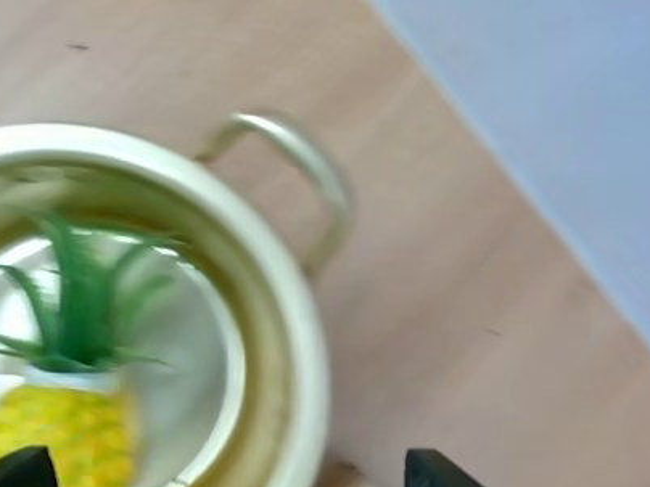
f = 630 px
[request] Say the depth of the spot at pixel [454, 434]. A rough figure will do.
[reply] 11 in.
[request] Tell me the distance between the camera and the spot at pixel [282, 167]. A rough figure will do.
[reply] 11 in.
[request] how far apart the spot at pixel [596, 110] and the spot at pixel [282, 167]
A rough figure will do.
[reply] 6 in.
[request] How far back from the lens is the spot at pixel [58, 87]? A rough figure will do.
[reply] 11 in.
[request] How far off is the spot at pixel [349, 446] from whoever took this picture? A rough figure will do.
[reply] 11 in.
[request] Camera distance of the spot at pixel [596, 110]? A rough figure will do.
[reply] 11 in.
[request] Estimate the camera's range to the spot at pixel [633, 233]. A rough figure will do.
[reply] 11 in.
